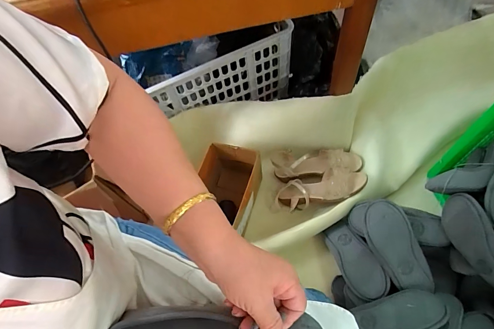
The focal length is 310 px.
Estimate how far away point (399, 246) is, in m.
0.697
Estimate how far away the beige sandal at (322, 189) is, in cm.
85.3
